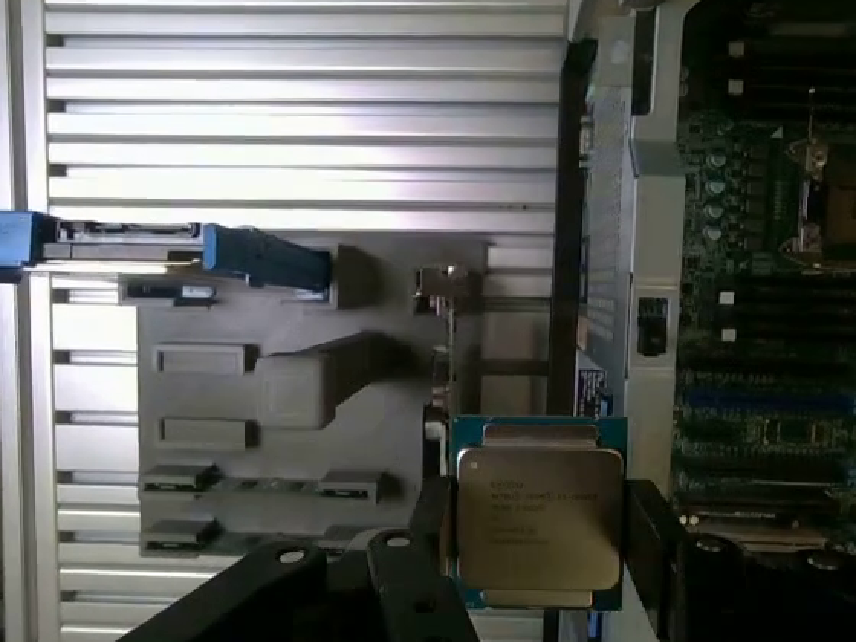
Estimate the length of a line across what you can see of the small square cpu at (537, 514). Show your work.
Physical span ≈ 4.6 cm
Opposite edges: (536, 606), (539, 417)
Span in pixels = sqrt((539 - 536)^2 + (606 - 417)^2) = 189 px
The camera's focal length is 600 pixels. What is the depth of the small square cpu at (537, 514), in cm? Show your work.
Depth = focal length * physical span / span in pixels = 600 * 4.6 / 189 = 14.6 cm
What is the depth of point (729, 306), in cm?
34.7
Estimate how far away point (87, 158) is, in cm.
38.1
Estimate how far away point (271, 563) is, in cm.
9.8
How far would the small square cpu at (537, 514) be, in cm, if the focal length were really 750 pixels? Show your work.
Depth = focal length * physical span / span in pixels = 750 * 4.6 / 189 = 18.3 cm
